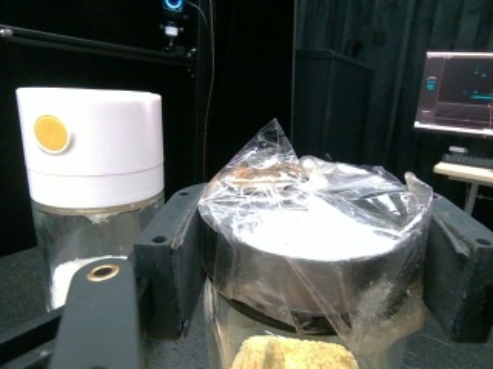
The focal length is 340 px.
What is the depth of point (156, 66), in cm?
123.9
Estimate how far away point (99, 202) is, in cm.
14.2
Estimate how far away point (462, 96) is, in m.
1.488
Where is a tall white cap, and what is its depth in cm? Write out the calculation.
Pixel: (91, 128)
Endpoints: (89, 89), (89, 208)
Apparent size = 208 - 89 = 119 px
Real size ≈ 4.9 cm
Distance = focal length × real size / apparent size = 340 × 4.9 / 119 = 14.0 cm
